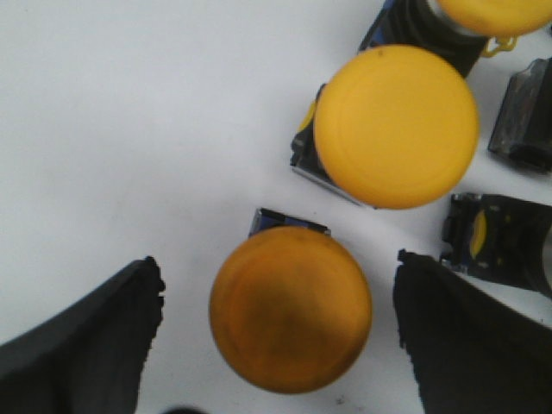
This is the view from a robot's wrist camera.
Depth reading at the yellow insert seen at (479, 234)?
A. 13.9 centimeters
B. 26.9 centimeters
Answer: A. 13.9 centimeters
How far from the camera would you say the larger bright yellow round button seen at (396, 127) is?
A. 9.9 centimeters
B. 6.0 centimeters
Answer: A. 9.9 centimeters
Estimate the camera's range to the round orange-yellow push button seen at (291, 322).
A. 16.8 centimeters
B. 9.7 centimeters
Answer: B. 9.7 centimeters
open gripper how much for the round orange-yellow push button seen at (291, 322)?
A. 0.9 centimeters
B. 1.5 centimeters
C. 3.8 centimeters
D. 2.4 centimeters
Answer: C. 3.8 centimeters
Estimate depth: the white desk seen at (130, 129).
A. 47.5 centimeters
B. 17.3 centimeters
C. 10.4 centimeters
D. 28.6 centimeters
Answer: B. 17.3 centimeters
